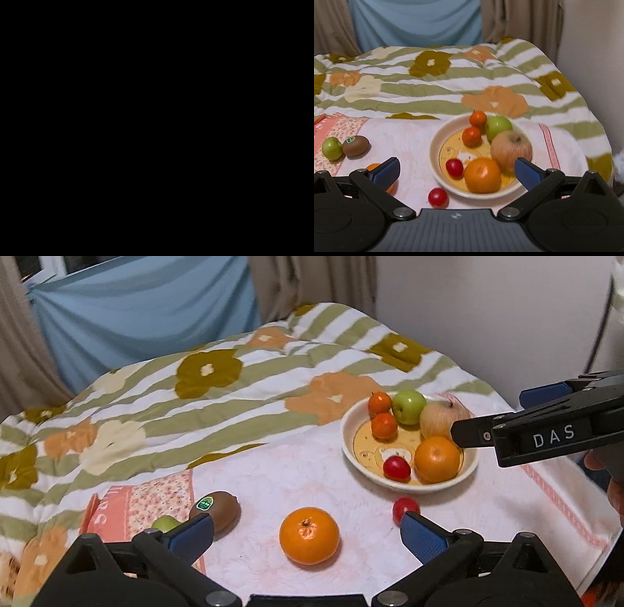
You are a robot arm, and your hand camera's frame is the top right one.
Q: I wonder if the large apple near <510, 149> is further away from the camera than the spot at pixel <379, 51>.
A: no
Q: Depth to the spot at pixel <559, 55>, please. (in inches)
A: Estimated at 49.7 inches.
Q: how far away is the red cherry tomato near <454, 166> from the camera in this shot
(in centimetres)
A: Its depth is about 30.4 centimetres.
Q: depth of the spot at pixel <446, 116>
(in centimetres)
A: 70.3 centimetres from the camera.
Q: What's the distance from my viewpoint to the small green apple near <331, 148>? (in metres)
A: It's about 0.313 metres away.
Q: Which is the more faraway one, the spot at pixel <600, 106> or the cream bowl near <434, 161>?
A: The spot at pixel <600, 106>.
